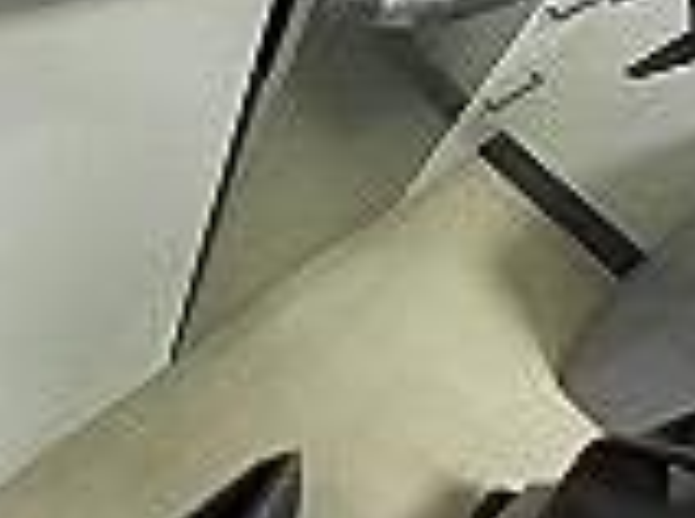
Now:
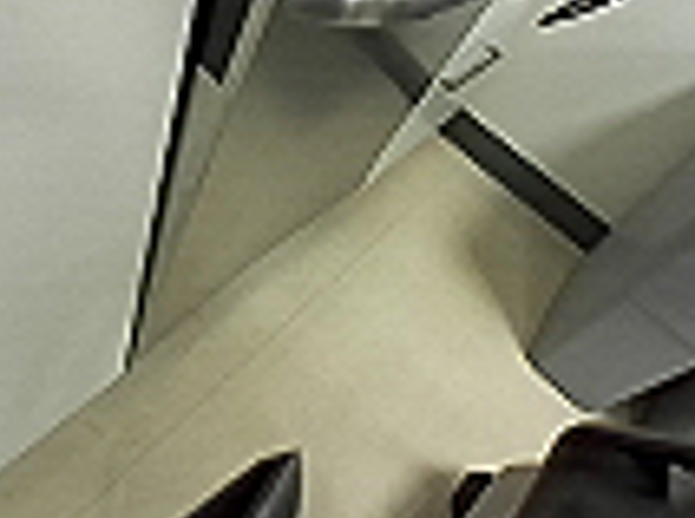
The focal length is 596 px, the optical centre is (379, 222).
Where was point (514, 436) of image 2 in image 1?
[539, 456]
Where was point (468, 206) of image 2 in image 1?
[506, 227]
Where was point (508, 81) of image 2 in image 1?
[548, 106]
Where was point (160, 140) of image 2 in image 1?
[222, 147]
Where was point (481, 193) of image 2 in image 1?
[519, 215]
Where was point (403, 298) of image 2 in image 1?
[435, 313]
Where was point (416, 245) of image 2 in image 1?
[451, 262]
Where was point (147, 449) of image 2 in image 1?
[184, 440]
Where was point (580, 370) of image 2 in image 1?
[611, 396]
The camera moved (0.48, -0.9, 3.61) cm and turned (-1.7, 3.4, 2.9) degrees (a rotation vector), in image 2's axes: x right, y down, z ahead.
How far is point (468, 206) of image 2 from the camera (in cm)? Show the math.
In image 1: (506, 227)
Lens distortion: small
With the camera's turn undone = (506, 227) rotated by (1.7, -3.4, -2.9) degrees = (469, 204)
Shift in y = 204 - 206 = -2 px, too small to triangulate
Depth by eye ≈ 160.7 cm
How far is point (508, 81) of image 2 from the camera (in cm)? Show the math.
In image 1: (548, 106)
Lens distortion: small
With the camera's turn undone = (548, 106) rotated by (1.7, -3.4, -2.9) degrees = (505, 82)
Shift in x = 505 - 508 = -3 px, too small to triangulate
Depth by eye ≈ 155.1 cm
